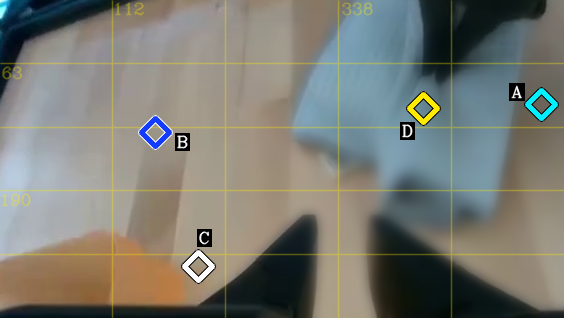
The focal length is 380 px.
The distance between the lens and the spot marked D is 9.2 in.
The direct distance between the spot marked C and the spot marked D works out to 7.4 in.
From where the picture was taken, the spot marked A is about 8.8 in away.
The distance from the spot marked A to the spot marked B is 12.1 in.
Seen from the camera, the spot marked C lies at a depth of 10.7 in.
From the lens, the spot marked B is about 14.0 in away.
